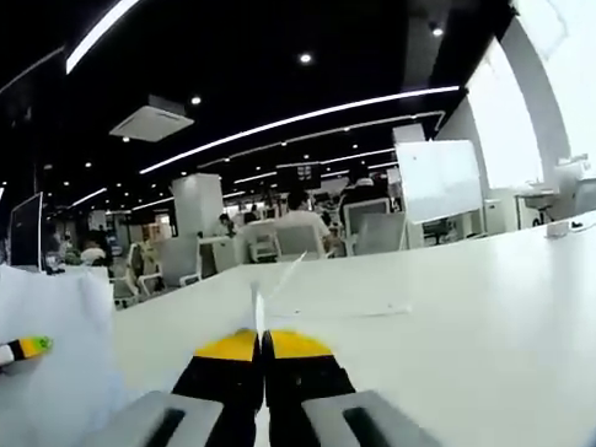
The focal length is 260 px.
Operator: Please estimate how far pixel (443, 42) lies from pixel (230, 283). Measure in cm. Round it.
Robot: 372 cm
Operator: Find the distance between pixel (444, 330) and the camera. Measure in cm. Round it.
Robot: 34 cm
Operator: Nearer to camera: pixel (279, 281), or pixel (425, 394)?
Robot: pixel (425, 394)
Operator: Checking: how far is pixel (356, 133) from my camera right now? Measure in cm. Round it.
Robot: 530 cm
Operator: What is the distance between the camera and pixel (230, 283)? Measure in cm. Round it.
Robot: 91 cm
